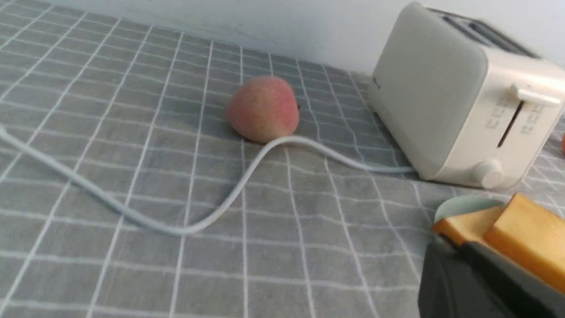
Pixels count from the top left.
The toast at pixel (542, 240) is how far from the camera?
381 mm
Point to the plate, then give the depth in mm.
(460, 205), 457 mm
Which is at a greater distance from the camera, the spot at (388, 20) or the spot at (344, 242)?
the spot at (388, 20)
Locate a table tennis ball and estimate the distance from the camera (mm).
table tennis ball not visible
Compare the depth of the spot at (33, 32) and the spot at (126, 182). Which is farther?
the spot at (33, 32)
